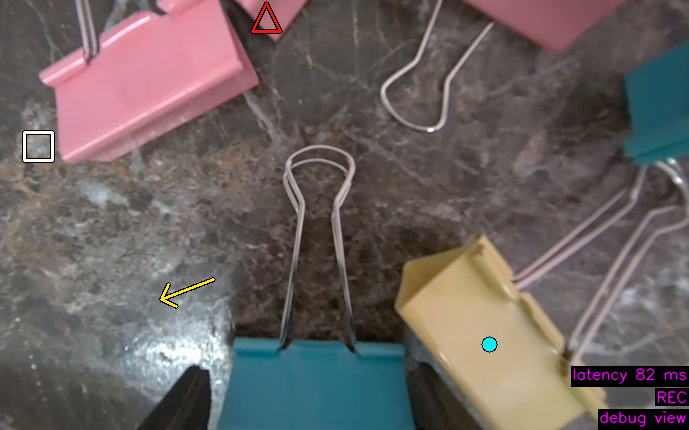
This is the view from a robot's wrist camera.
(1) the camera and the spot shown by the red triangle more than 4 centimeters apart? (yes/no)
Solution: Yes
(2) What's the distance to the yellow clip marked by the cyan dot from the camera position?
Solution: 9.1 centimeters
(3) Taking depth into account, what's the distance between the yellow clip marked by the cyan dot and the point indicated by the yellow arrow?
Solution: 9.5 centimeters
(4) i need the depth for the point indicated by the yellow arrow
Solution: 10.5 centimeters
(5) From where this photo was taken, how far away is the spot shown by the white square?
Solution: 9.4 centimeters
